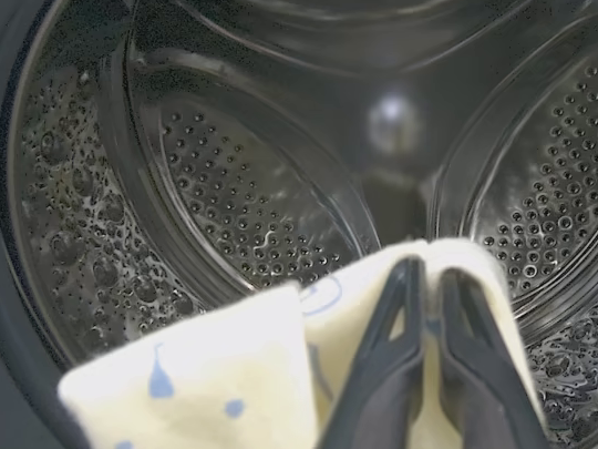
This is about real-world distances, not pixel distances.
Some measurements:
As the crow flies, the spot at pixel (26, 398) to the spot at pixel (63, 442) is 26 millimeters.
As the crow flies, the spot at pixel (3, 208) to the spot at pixel (34, 425) is 90 millimeters.
The z-distance from the camera to the spot at pixel (34, 425) is 257 millimeters.
From the look of it, the spot at pixel (3, 208) is 258 millimeters from the camera.
The z-distance from the camera to the spot at pixel (18, 294) is 271 millimeters.
The scene depth at the spot at pixel (26, 398) is 260 millimeters.
